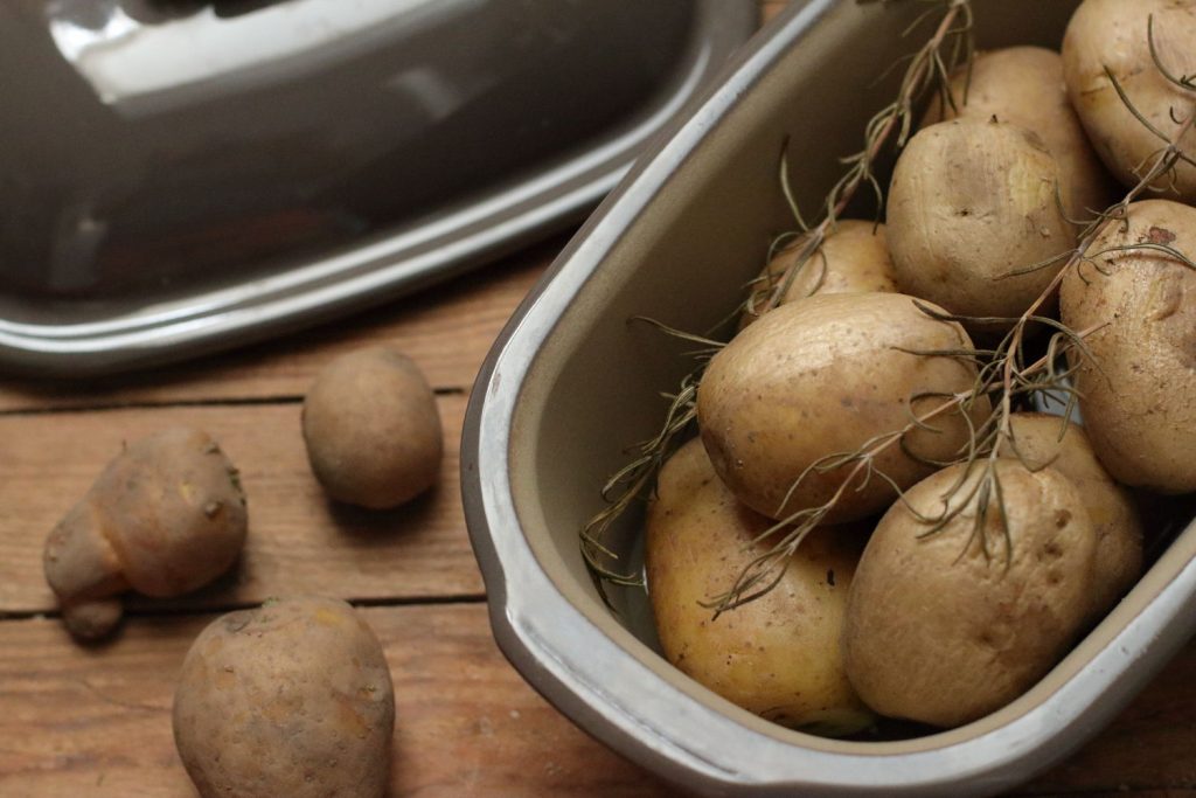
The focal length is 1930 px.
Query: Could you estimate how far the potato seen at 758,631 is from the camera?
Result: The potato seen at 758,631 sits about 18.2 in away.
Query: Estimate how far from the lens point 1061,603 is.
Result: Roughly 17.1 in from the viewpoint.
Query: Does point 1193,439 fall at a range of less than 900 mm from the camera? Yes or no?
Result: Yes
